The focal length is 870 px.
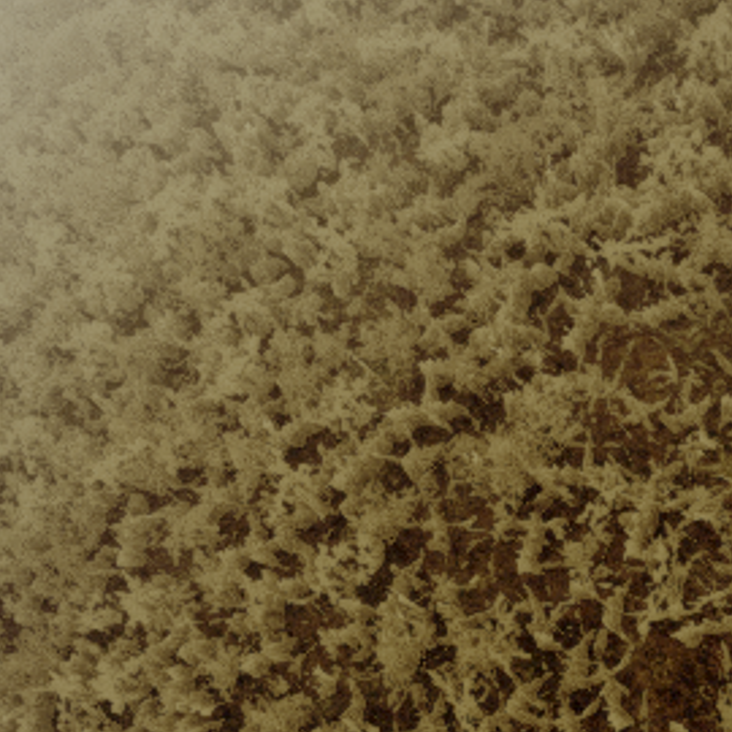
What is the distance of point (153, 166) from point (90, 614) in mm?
4440

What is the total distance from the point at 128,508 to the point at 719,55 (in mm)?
5796

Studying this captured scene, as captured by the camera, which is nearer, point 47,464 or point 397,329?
point 397,329

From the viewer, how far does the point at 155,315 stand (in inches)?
315

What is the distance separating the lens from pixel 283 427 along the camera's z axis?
6892 mm

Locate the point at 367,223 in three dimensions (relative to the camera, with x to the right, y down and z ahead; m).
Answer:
(-0.04, -1.20, 7.38)

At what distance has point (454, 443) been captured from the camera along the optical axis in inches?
258

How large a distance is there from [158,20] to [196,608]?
20.1ft

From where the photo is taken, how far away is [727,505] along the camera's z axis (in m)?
5.28

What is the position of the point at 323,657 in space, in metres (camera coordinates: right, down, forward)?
(-0.35, 2.10, 6.35)

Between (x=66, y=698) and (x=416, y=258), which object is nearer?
(x=416, y=258)

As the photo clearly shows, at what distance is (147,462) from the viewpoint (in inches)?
283

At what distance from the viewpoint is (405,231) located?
7430 millimetres

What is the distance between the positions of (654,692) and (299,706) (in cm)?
230

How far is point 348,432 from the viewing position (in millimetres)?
6872

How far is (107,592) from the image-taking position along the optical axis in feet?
24.2

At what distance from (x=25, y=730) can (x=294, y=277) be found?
4.48 m

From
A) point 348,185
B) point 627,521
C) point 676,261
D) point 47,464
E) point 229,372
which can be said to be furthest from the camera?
point 47,464

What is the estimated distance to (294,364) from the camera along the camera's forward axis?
7185 millimetres

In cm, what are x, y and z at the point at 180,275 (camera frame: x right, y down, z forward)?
(-167, -81, 750)

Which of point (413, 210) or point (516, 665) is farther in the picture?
point (413, 210)

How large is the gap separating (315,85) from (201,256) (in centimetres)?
199

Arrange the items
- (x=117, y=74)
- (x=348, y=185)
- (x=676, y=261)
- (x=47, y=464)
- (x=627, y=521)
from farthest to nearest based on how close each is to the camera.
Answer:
(x=117, y=74)
(x=47, y=464)
(x=348, y=185)
(x=676, y=261)
(x=627, y=521)
